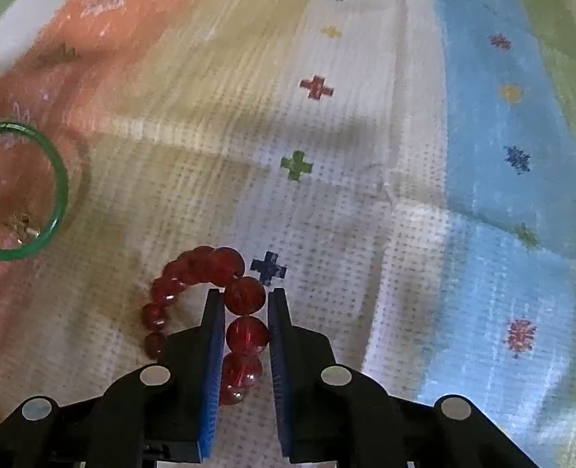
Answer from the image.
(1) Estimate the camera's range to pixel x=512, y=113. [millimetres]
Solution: Close to 235 mm.
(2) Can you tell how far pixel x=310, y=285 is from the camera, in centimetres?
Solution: That's 17.9 cm.
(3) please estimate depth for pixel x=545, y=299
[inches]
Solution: Pixel x=545, y=299 sits about 7.3 in away.
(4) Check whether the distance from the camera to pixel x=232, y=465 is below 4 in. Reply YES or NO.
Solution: NO
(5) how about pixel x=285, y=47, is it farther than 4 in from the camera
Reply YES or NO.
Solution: YES
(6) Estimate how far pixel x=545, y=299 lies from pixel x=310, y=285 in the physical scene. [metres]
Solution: It comes to 0.141 m.
